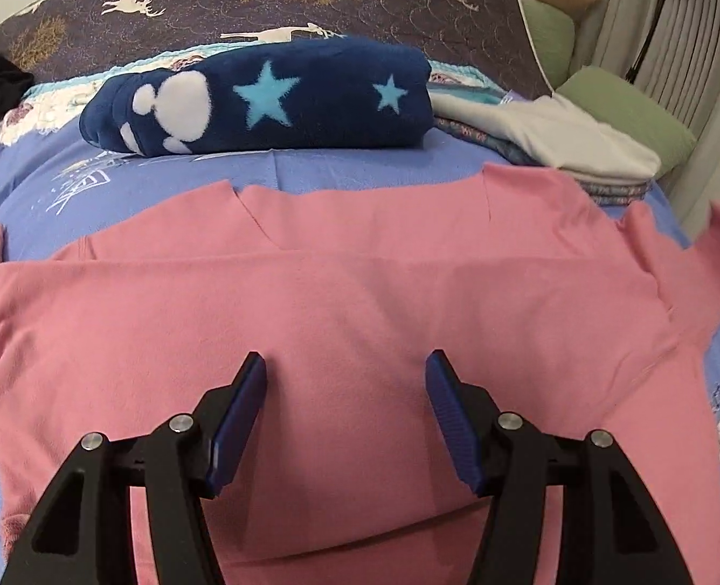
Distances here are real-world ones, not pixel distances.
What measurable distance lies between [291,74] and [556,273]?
230mm

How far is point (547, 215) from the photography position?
0.669 feet

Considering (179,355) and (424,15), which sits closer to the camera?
(179,355)

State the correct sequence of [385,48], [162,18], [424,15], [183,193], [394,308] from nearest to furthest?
[394,308] < [183,193] < [385,48] < [162,18] < [424,15]

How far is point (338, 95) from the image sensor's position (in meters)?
0.211

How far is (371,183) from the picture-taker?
0.211m

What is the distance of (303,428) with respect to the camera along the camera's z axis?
0.109m

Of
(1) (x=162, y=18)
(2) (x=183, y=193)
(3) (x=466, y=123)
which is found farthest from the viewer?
(1) (x=162, y=18)

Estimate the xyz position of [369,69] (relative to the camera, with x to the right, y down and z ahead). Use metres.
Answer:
(0.008, -0.162, 0.202)

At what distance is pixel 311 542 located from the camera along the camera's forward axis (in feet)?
0.276

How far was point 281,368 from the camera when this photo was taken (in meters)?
0.122

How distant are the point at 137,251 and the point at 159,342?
0.061 m

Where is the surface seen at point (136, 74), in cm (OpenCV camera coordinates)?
(-22.1, -21.3, 21.7)

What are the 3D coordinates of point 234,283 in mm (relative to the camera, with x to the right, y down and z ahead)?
(-57, -4, 142)

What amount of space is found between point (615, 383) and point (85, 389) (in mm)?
251

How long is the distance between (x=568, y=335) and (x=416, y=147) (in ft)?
0.646

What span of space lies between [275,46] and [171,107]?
10.2 cm

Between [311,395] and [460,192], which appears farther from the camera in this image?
[460,192]

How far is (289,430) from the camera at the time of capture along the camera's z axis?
10.8 centimetres

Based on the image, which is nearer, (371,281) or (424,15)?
(371,281)

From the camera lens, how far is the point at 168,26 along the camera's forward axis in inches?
21.30

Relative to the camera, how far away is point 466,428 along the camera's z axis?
8.0 cm

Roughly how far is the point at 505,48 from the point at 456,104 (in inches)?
31.21
